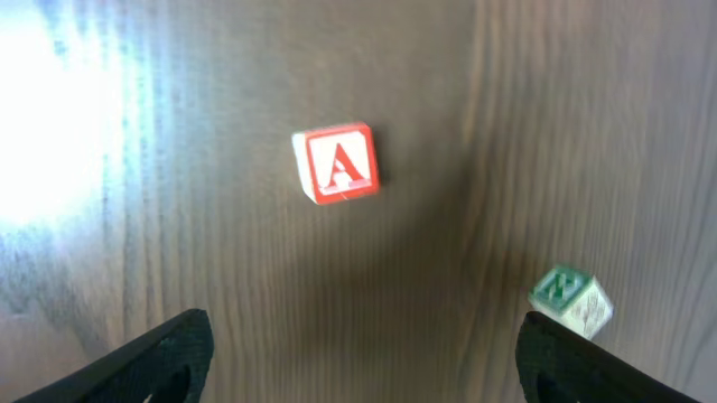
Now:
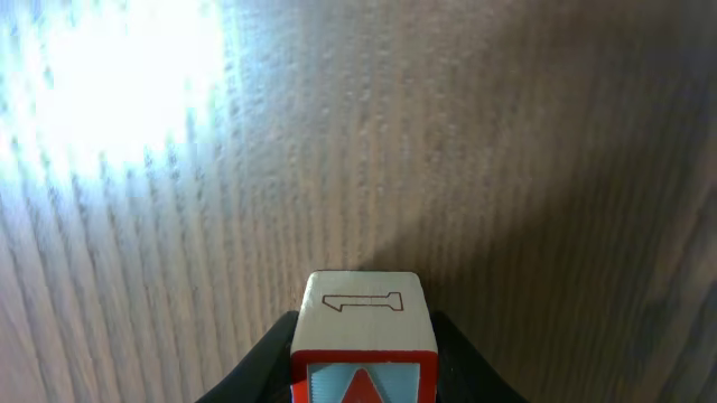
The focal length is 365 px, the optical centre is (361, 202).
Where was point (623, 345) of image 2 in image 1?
[459, 182]
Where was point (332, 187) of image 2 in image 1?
[304, 83]
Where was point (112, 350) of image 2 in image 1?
[159, 194]
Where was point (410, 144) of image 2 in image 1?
[343, 62]
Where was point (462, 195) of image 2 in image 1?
[370, 91]
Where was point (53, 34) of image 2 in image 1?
out of view
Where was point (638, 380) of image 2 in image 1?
[470, 205]
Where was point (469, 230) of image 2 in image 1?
[375, 110]
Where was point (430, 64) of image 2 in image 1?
[351, 23]
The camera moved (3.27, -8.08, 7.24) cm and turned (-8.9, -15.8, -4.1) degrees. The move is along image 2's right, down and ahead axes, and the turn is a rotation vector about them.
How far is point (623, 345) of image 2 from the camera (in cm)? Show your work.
Same point in image 1: (459, 182)
Lens distortion: small
Corrected for the turn = (459, 182) rotated by (8.9, 15.8, 4.1) degrees = (586, 130)
Shift in y = 130 - 345 = -215 px
Pixels from centre = 130 - 202 = -72 px
Depth = (focal length · move down - pixels from centre · move ahead) / shift = (365 · (-8.08) - (-72) · 7.24) / (-215) = (-2949.2 - (-521.28)) / (-215) = -2427.92 / (-215) = 11.3 cm
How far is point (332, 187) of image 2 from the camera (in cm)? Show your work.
Same point in image 1: (304, 83)
Lens distortion: small
Corrected for the turn = (304, 83) rotated by (8.9, 15.8, 4.1) degrees = (416, 16)
Shift in y = 16 - 187 = -171 px
Pixels from centre = 16 - 202 = -186 px
Depth = (focal length · move down - pixels from centre · move ahead) / shift = (365 · (-8.08) - (-186) · 7.24) / (-171) = (-2949.2 - (-1346.64)) / (-171) = -1602.56 / (-171) = 9.4 cm
